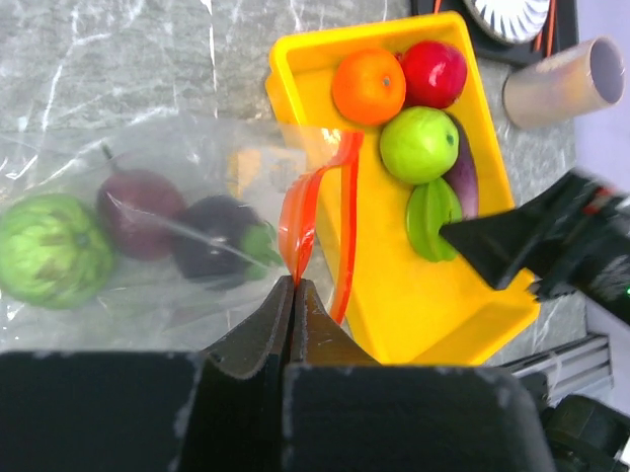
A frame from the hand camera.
The distance from the camera to the yellow tray at pixel x=398, y=329 is 45.6 centimeters.
The distance from the camera to the table at pixel x=93, y=55 is 31.7 centimeters.
Along the camera's viewing axis, the point at x=483, y=53 is 53.0 centimeters out.
In this photo, of the point at x=365, y=227 and the zip-top bag at pixel x=144, y=162, the more distant one is the point at x=365, y=227.
The distance from the camera to the point at x=222, y=204 is 35.2 centimeters.
The estimated distance from the yellow tray at pixel x=398, y=329 to the zip-top bag at pixel x=144, y=162 is 31.9 centimeters.
